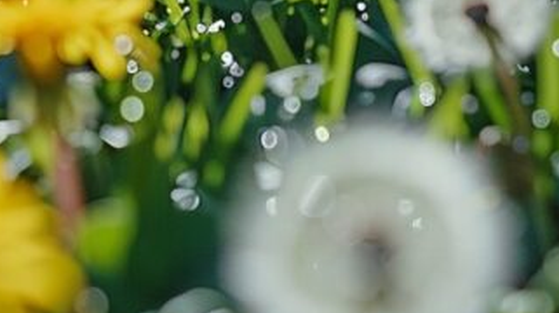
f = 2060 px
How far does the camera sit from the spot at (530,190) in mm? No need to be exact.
415 mm
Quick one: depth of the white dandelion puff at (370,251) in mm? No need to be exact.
341 mm
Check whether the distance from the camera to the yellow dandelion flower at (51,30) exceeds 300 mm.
yes
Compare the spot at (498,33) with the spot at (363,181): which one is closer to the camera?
the spot at (363,181)
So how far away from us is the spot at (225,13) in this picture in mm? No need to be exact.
530 mm
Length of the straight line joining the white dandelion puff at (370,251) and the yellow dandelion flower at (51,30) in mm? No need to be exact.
88 mm
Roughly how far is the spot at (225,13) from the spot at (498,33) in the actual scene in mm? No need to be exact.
111 mm
